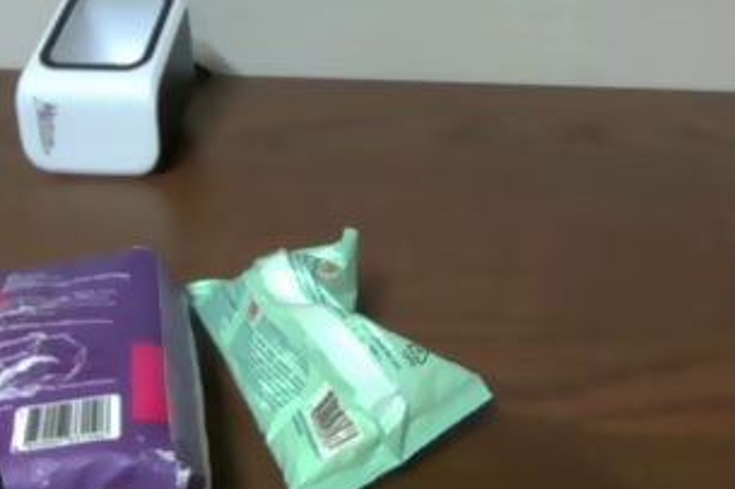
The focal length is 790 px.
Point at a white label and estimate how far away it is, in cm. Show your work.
Position in the image: (63, 422)
Edges: (15, 430), (118, 416)
Size in pixels = √((118 − 15)² + (430 − 416)²) = 104 px
Real size ≈ 3.1 cm
Depth = focal length × real size / size in pixels = 790 × 3.1 / 104 = 23.5 cm
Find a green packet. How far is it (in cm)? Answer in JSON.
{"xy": [353, 396], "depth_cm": 28.5}
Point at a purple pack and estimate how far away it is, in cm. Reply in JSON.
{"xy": [42, 350], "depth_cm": 26.7}
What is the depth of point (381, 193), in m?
0.467
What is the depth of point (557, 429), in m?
0.311
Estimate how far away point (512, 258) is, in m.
0.410
